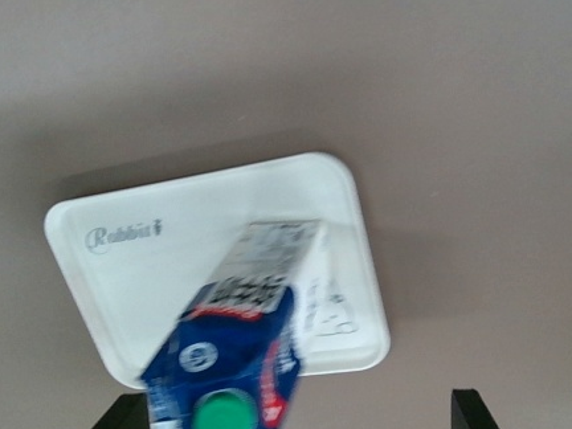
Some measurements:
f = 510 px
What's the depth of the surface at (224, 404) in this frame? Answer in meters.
0.29 m, roughly.
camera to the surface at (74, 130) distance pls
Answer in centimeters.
Estimated at 48 cm.
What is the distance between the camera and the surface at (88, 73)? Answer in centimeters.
I'd say 46 cm.
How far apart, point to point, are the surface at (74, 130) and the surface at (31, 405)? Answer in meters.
The distance is about 0.35 m.
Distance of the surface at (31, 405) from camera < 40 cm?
No.
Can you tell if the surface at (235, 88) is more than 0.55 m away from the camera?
No.
